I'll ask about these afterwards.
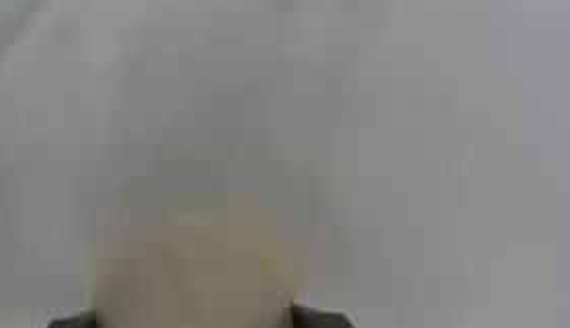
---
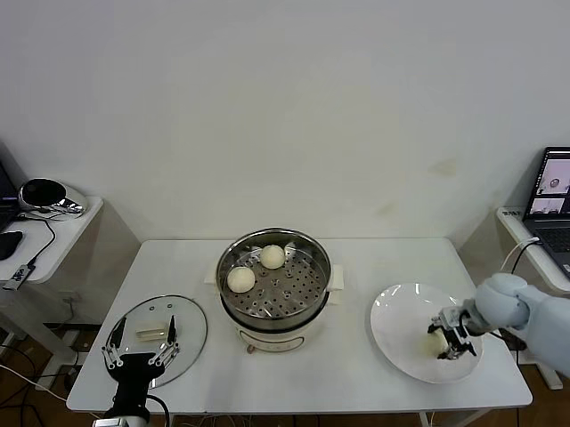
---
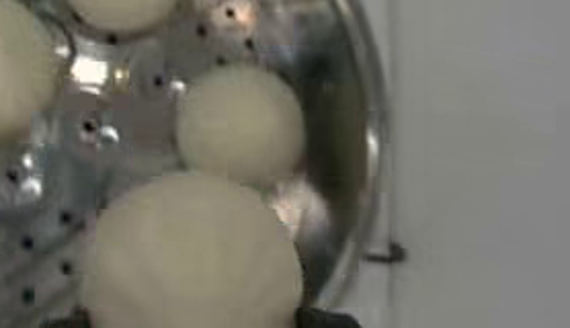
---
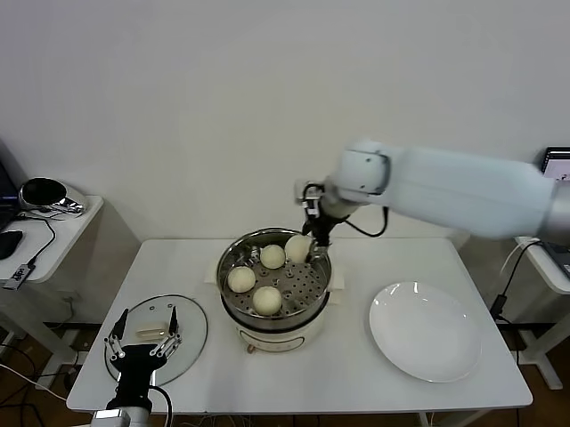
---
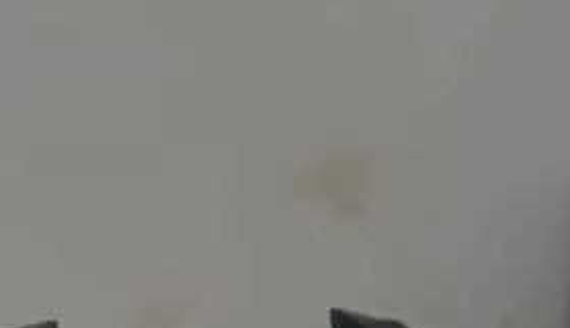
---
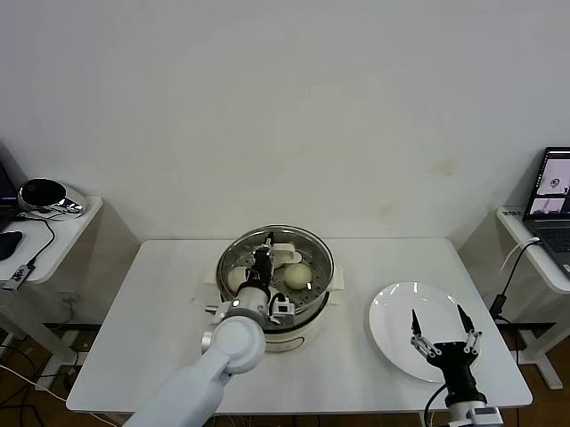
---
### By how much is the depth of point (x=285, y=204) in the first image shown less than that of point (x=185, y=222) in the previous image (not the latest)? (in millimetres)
445 mm

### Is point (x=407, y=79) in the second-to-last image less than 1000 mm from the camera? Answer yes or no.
yes

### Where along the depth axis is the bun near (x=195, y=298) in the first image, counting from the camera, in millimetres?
225 mm

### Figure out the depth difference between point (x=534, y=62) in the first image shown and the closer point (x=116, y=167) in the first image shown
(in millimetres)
51 mm

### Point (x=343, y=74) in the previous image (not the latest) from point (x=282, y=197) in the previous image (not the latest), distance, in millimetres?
146 mm

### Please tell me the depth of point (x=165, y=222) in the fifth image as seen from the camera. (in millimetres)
697 mm

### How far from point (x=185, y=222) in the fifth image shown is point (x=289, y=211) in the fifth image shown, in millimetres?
111 mm

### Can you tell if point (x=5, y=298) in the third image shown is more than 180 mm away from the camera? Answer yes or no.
yes

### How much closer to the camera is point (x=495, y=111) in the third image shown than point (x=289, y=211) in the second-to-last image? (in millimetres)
148 mm

